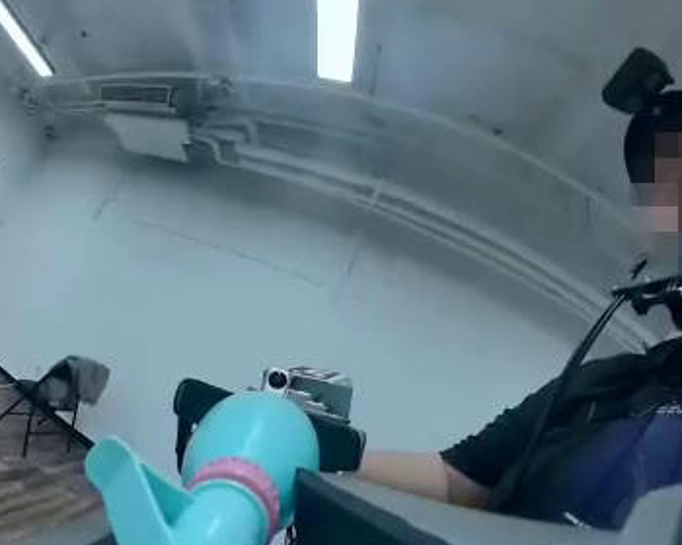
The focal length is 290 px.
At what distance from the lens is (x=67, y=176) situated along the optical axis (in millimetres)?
2768

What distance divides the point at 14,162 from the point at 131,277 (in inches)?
119.15

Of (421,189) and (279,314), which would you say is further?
(421,189)

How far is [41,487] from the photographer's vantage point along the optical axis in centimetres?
91.2

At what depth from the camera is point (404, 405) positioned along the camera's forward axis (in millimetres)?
2327

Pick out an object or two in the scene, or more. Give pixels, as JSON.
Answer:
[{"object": "bottle", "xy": [260, 431]}, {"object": "pink collar", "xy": [256, 479]}]

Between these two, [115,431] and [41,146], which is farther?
[41,146]

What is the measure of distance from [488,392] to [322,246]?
1.937 m

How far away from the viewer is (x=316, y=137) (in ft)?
8.945

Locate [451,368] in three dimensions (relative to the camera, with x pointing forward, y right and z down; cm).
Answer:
(250.3, 96.7, 77.8)

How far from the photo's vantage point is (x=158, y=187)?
2.794 metres

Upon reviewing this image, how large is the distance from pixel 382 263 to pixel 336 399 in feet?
8.323

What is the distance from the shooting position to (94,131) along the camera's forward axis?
9.893 ft

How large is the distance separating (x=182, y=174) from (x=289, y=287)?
1.780 metres

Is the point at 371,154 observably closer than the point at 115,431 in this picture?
No

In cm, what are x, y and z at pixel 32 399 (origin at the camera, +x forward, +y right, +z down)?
(126.5, -227.4, 89.2)

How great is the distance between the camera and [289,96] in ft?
7.993

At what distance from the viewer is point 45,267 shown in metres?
2.239
